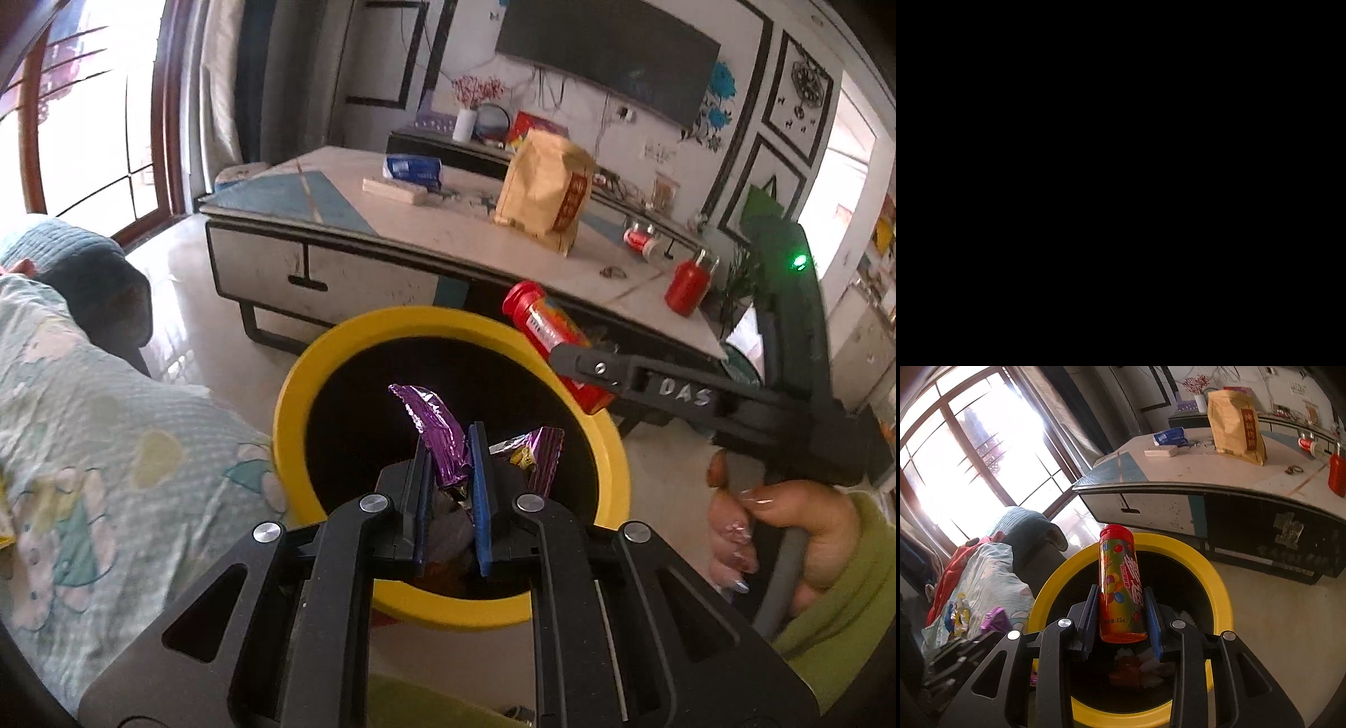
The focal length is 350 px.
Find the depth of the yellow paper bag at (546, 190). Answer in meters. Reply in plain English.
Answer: It's about 0.643 meters away.
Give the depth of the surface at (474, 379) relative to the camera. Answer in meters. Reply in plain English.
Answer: Roughly 0.351 meters from the viewpoint.
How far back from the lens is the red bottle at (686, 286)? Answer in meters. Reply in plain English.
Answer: Depth: 0.657 meters.
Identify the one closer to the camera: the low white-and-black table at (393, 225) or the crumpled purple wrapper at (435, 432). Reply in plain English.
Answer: It looks like the crumpled purple wrapper is nearer.
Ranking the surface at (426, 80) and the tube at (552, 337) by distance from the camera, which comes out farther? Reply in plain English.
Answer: The surface at (426, 80) is deeper.
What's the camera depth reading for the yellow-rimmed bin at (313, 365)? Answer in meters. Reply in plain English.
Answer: Its depth is about 0.238 meters.
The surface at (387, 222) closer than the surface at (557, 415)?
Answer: no
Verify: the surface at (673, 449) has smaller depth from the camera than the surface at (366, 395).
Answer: no
